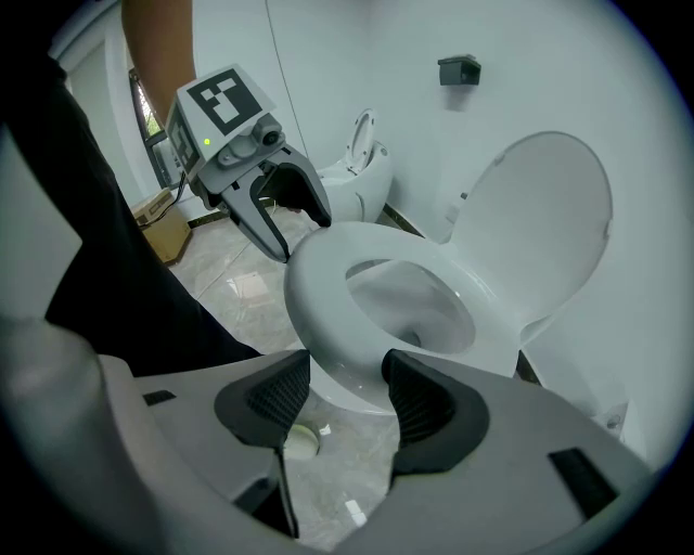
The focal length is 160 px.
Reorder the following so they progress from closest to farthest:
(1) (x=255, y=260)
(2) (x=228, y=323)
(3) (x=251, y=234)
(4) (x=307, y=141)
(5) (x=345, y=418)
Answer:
(3) (x=251, y=234), (5) (x=345, y=418), (2) (x=228, y=323), (1) (x=255, y=260), (4) (x=307, y=141)

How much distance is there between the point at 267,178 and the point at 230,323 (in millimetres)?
880

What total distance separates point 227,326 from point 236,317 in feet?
0.246

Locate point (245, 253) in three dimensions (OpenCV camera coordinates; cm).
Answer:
(-76.9, -15.5, 111.4)

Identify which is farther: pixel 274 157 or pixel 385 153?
pixel 385 153

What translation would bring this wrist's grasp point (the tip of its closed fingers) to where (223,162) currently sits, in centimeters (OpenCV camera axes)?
(-10.6, -15.4, 0.5)

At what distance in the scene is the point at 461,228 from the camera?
0.410 m

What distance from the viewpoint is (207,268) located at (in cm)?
102.2

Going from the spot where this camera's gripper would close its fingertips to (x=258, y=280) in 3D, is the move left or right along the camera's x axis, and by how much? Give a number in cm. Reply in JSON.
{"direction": "left", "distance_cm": 54.8}

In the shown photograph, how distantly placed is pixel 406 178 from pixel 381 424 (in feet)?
4.648

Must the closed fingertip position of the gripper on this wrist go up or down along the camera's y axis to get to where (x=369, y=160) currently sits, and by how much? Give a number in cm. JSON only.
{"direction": "up", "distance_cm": 72.3}

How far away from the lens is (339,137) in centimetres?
131.9

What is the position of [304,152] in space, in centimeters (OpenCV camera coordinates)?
(-42.8, -117.8, 135.8)

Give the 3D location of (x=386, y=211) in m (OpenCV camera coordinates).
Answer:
(0.350, -0.569, 1.440)

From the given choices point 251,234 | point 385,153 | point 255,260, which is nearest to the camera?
point 251,234

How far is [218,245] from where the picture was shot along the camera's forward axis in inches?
47.02

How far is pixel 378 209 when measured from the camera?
1.124 meters

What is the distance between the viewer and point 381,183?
961 mm

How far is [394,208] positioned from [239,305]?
1.348 meters

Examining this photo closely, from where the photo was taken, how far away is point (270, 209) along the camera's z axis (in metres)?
1.533

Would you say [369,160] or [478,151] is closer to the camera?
[478,151]

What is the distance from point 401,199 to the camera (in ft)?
3.927

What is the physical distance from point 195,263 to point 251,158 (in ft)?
4.799

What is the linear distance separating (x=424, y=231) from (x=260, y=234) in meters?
1.126

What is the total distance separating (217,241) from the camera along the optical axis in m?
1.239

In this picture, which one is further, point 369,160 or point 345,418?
point 369,160

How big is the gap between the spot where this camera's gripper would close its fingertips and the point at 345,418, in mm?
623
